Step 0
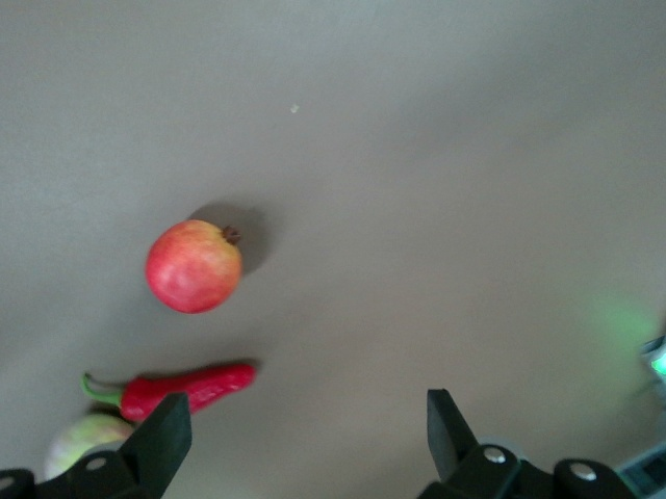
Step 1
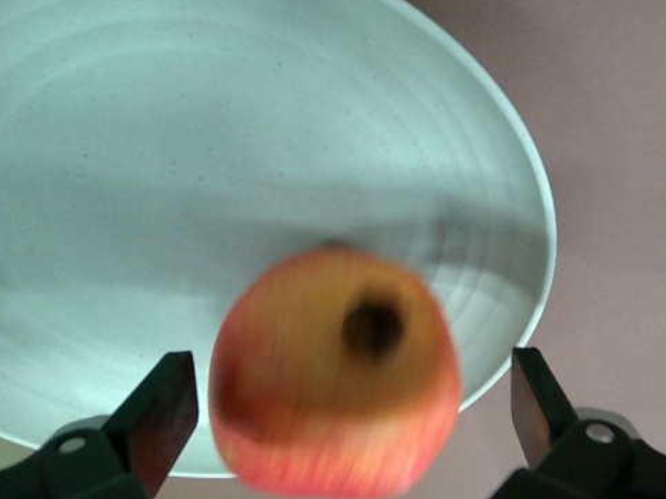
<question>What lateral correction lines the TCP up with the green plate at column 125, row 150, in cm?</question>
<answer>6.8 left</answer>
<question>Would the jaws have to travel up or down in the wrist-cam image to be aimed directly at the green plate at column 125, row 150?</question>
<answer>up</answer>
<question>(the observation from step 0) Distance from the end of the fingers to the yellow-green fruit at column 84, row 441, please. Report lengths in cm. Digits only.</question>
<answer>32.3</answer>
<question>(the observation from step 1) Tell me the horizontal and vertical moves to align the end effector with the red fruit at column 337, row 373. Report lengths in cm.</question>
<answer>0.4 left / 0.9 up</answer>
